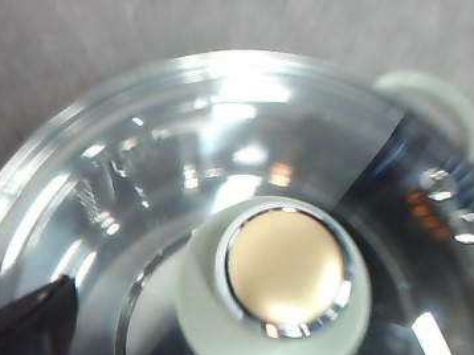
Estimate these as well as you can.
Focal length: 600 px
forward distance from the jaw tips along the approach axis to the knob at (285, 290) ... 5.2 centimetres.
fingertip-to-knob at (285, 290) lateral offset ... Right 0.2 centimetres.
